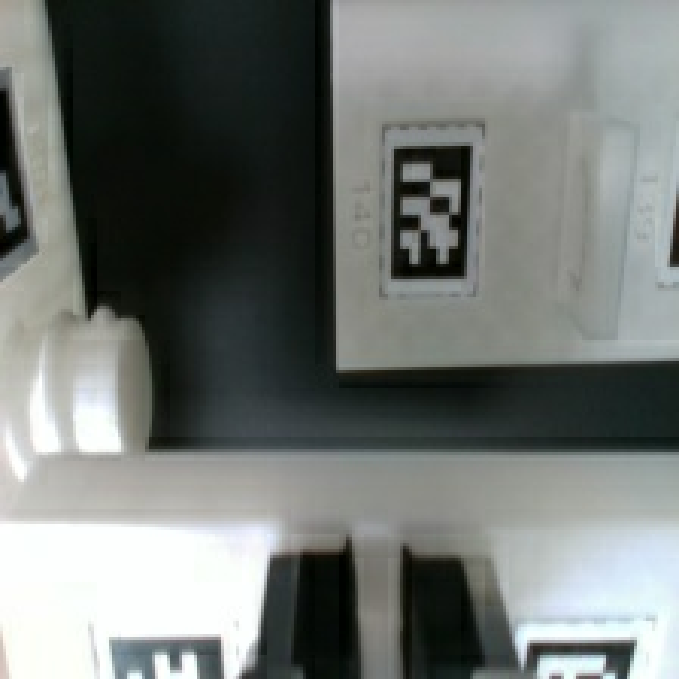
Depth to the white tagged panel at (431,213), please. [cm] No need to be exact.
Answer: approximately 12 cm
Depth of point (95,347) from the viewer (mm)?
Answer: approximately 109 mm
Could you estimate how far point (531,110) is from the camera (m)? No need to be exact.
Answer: approximately 0.12 m
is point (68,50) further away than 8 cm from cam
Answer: yes
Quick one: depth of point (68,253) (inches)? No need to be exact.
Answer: approximately 5 in
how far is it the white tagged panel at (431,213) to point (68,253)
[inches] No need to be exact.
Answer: approximately 4 in
